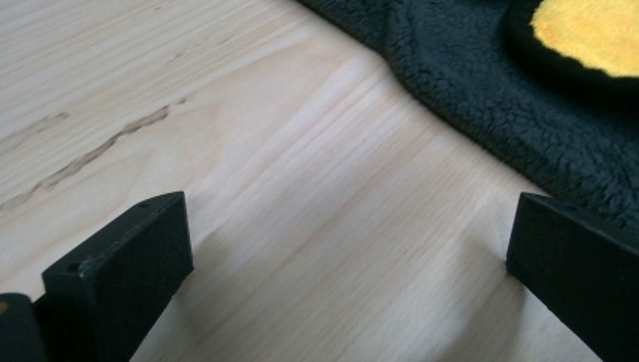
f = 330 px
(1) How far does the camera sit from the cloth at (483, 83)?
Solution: About 11.7 cm
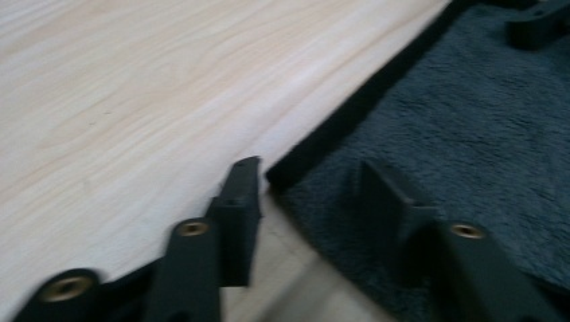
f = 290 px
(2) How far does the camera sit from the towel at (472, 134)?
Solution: About 11.2 cm
